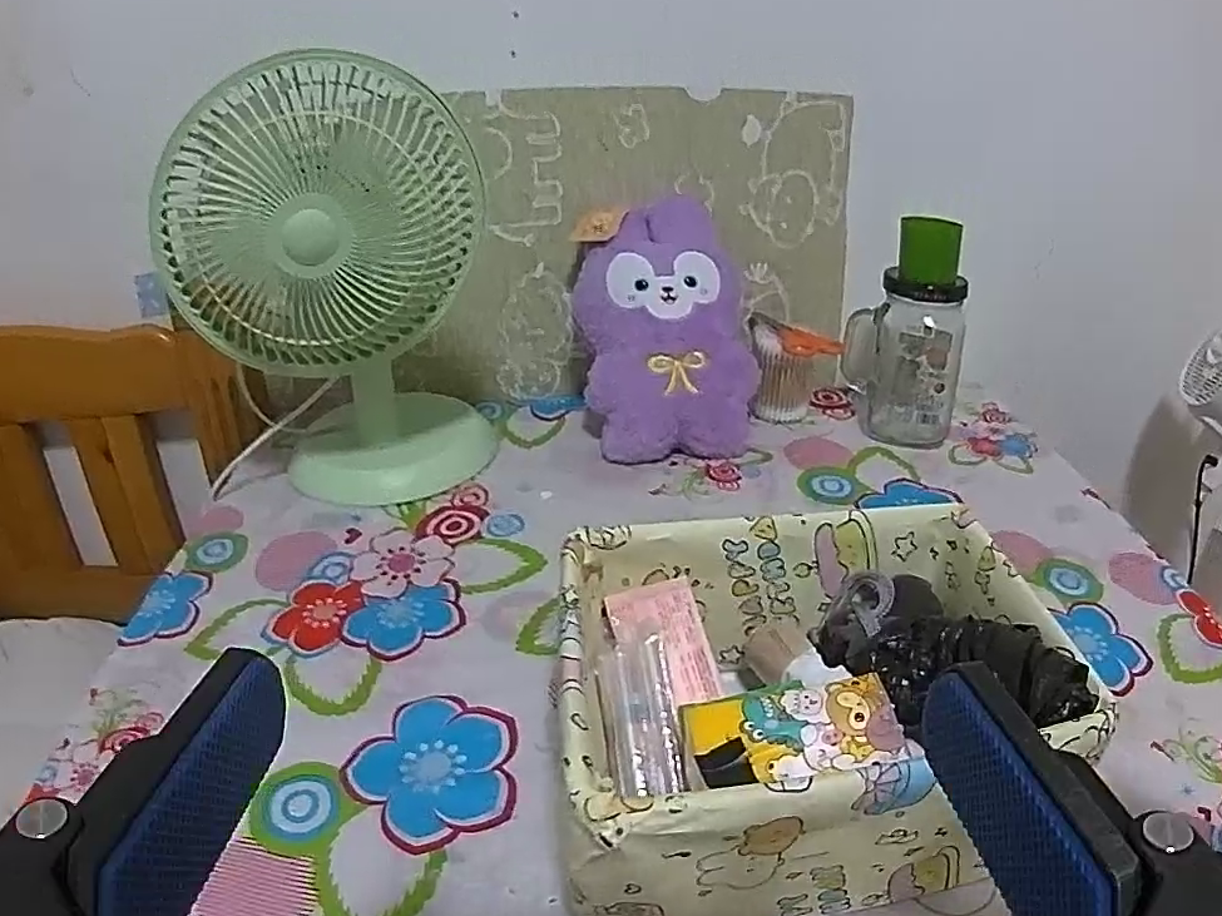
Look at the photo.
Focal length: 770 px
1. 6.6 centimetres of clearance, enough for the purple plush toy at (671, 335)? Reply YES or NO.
NO
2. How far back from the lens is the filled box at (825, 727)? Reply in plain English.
Measured from the camera, the filled box at (825, 727) is 25.3 centimetres away.
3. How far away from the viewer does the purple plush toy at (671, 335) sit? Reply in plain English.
The camera is separated from the purple plush toy at (671, 335) by 59.2 centimetres.
